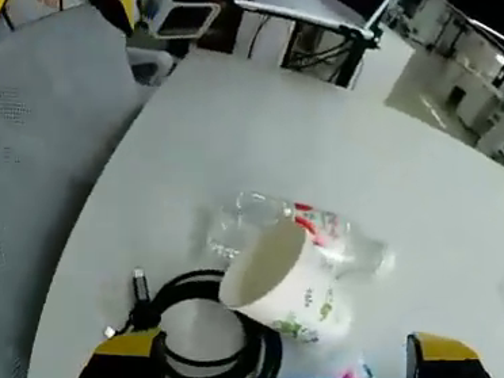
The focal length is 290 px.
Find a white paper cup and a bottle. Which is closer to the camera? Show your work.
White paper cup: pixel (279, 281), depth ≈ 15.8 cm
Bottle: pixel (348, 249), depth ≈ 23.7 cm
Comparison: 15.8 < 23.7
Closer to the camera: white paper cup
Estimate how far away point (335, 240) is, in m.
0.231
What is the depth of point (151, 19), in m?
1.228
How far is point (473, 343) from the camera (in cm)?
27.1
